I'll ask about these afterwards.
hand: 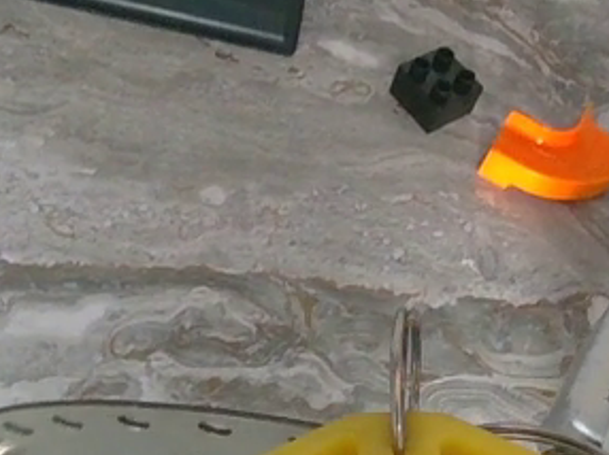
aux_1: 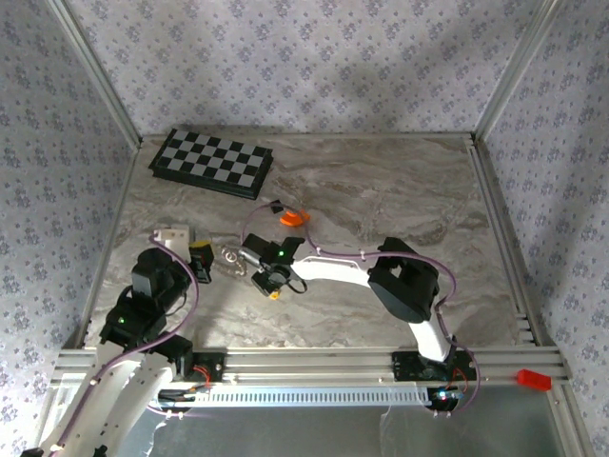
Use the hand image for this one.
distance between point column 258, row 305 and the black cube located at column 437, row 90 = 13.4 centimetres
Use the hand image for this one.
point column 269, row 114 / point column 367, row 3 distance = 10.0 centimetres
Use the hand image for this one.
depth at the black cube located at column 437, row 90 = 38.7 centimetres
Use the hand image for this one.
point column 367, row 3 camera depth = 44.4 centimetres
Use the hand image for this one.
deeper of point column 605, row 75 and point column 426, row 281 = Point column 605, row 75
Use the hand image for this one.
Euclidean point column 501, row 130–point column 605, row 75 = 9.8 centimetres
